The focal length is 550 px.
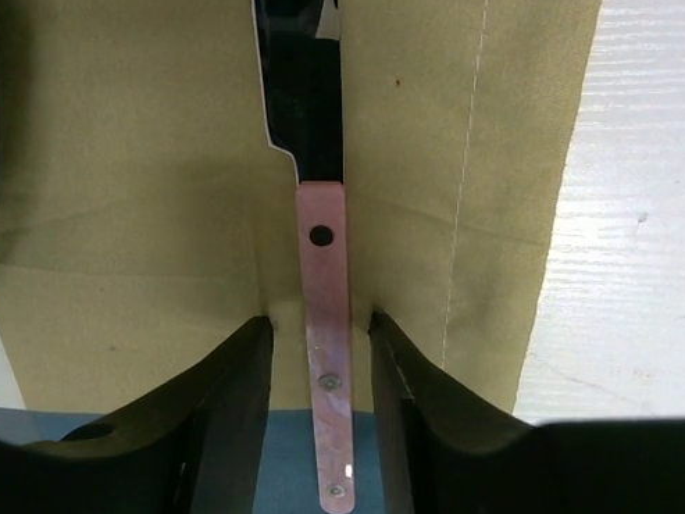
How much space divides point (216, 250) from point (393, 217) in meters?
0.046

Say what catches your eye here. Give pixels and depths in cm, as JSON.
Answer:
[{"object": "knife", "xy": [321, 266], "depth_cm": 13.9}]

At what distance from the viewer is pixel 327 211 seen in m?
0.132

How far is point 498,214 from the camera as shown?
0.132 meters

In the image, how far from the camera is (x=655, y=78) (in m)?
0.116

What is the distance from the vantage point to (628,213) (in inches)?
5.23

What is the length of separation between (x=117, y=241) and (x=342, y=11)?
0.079 meters

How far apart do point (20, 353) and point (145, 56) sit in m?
0.100

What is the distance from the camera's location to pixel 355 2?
0.360 ft

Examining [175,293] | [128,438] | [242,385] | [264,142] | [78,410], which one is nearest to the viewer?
[128,438]

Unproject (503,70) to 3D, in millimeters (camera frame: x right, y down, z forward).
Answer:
(34, -39, 115)

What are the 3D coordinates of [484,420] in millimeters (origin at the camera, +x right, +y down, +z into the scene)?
(20, 23, 77)

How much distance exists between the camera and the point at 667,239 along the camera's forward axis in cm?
13.6

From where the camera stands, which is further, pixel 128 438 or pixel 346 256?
pixel 346 256

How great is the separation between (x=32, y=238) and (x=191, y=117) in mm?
56

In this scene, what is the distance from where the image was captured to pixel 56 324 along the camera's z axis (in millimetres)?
155

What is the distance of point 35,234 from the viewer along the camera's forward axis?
0.460 ft

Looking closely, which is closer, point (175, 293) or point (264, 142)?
point (264, 142)
